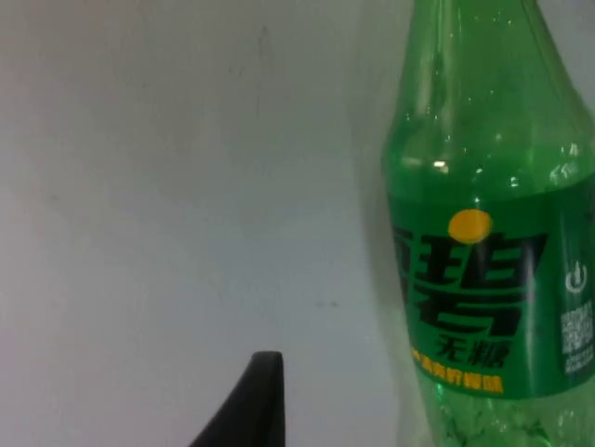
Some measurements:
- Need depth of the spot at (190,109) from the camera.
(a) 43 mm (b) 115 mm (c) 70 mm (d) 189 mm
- d
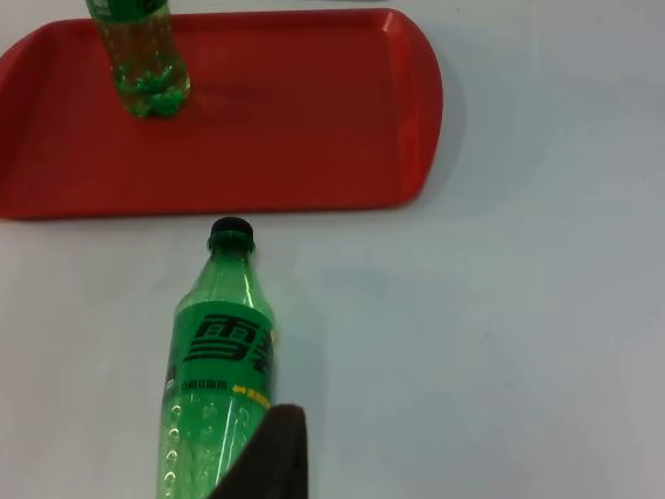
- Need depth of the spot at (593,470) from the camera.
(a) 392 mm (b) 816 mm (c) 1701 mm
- a
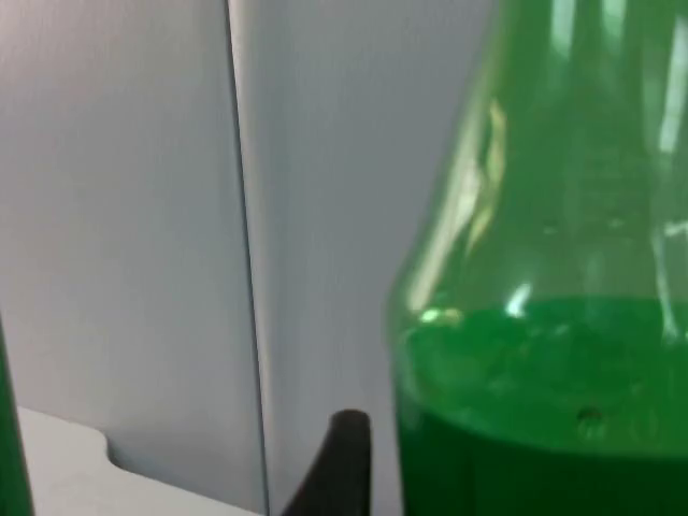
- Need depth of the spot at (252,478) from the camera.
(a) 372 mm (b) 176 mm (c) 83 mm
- a
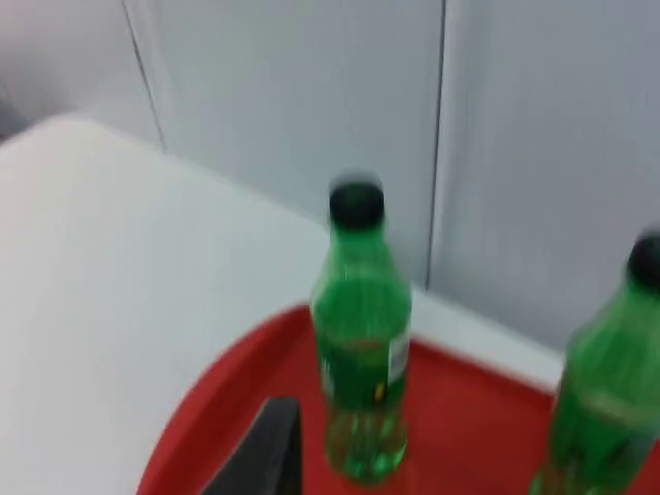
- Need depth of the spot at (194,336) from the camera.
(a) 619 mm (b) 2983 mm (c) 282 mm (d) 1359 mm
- a
